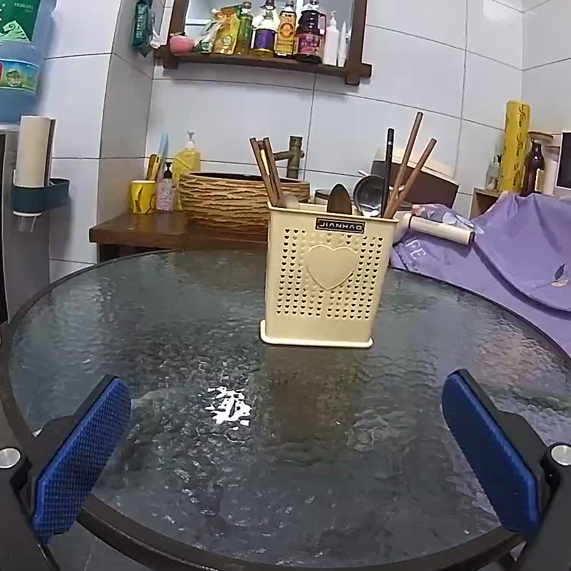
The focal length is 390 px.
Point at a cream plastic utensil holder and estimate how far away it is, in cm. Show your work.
Position in the image: (325, 261)
Edge pixels: (266, 272), (383, 280)
Apparent size = √((383 − 266)² + (280 − 272)²) = 117 px
Real size ≈ 13.2 cm
Distance = focal length × real size / apparent size = 390 × 13.2 / 117 = 44.0 cm
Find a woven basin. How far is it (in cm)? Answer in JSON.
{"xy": [215, 201], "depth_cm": 98.3}
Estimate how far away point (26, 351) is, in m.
0.337
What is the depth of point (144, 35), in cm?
96.9
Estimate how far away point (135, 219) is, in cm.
111.0
